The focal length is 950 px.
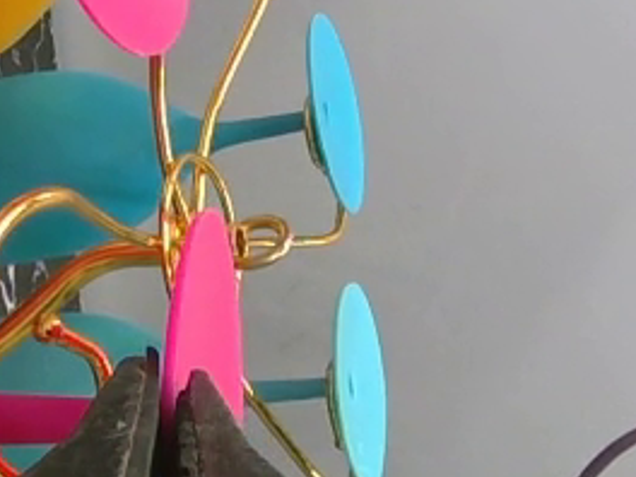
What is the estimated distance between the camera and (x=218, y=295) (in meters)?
0.165

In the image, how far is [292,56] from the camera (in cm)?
85.6

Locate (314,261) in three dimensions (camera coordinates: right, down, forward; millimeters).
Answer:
(-5, 21, 860)

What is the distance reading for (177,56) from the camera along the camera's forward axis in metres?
0.882

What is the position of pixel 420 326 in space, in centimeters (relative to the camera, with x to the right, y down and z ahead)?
(8.6, 7.6, 83.9)

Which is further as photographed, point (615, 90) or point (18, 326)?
point (615, 90)

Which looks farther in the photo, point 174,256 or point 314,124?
point 314,124

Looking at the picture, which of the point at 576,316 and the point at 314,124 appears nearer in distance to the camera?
the point at 314,124

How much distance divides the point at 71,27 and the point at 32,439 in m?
0.795

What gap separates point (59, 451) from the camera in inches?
3.84

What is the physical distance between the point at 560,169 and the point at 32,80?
0.529 m

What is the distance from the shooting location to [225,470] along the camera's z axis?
0.308ft

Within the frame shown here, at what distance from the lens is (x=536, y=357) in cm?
81.7

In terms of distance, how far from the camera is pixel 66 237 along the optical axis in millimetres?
376

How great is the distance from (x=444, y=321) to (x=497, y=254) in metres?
0.073

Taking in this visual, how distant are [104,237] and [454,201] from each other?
489 millimetres

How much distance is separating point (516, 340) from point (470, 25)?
267 mm

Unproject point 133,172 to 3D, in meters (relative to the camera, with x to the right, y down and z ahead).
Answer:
(-0.072, -0.026, 0.361)

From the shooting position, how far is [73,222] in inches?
14.50

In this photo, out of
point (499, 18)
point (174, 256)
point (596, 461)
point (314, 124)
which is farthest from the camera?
point (499, 18)

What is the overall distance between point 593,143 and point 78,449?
74.5cm

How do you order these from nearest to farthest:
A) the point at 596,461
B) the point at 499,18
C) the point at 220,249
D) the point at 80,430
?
the point at 80,430, the point at 220,249, the point at 596,461, the point at 499,18

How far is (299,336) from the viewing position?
86.6 cm
